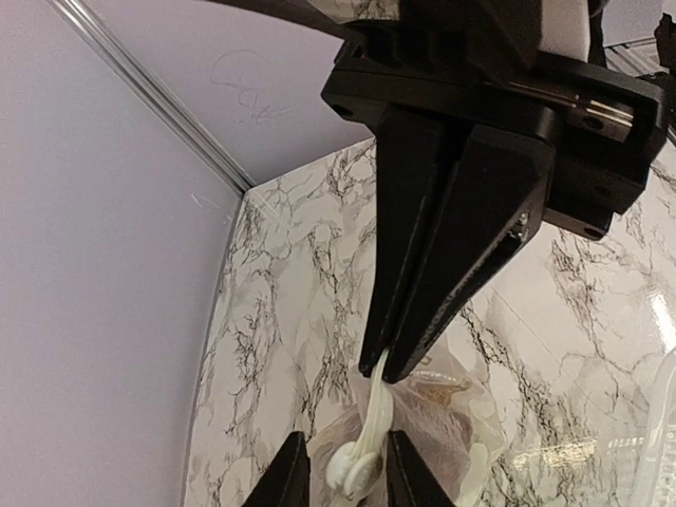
The depth of the metal rail at (160,89) is 54 centimetres.
Measured from the camera, the spot at (217,81) is 54 centimetres away.
The scene depth at the spot at (353,224) is 49 centimetres.
The nearer to the camera, of the spot at (334,281) and the spot at (350,56), is the spot at (350,56).
From the metal rail at (160,89) to the spot at (334,281) it is 47 centimetres.
The distance between the lens and the white zip slider at (356,467) is 9 centimetres.
